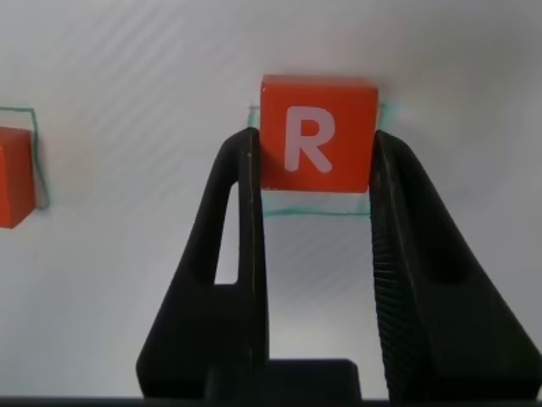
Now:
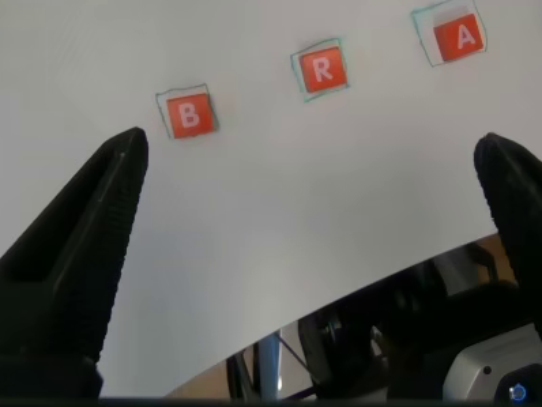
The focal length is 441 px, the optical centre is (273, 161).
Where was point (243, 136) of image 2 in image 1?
[97, 239]
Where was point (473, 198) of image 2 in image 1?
out of view
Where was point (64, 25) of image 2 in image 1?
out of view
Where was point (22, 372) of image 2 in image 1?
on the gripper
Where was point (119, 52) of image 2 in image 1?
out of view
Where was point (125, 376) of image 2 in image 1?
out of view
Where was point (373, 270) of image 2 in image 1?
out of view
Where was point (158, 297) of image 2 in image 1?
out of view
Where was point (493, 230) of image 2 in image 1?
out of view
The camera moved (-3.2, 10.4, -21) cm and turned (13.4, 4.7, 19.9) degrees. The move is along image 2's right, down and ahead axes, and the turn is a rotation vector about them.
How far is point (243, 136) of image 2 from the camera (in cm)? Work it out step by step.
In image 1: (97, 239)
Lens distortion: small
With the camera's turn undone = (97, 239) rotated by (-13.4, -4.7, -19.9) degrees = (97, 427)
Disparity in y = 427 - 136 = 291 px
Pixels from centre = 427 - 161 = 266 px
Depth = (focal length * move down - pixels from centre * move ahead) / disparity = (441 * 10.4 - 266 * (-21)) / 291 = (4586.4 - (-5586)) / 291 = 10172.4 / 291 = 35.0 cm
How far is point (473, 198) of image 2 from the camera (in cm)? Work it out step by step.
In image 1: out of view, so can't triangulate
Depth by eye ~ 38.5 cm
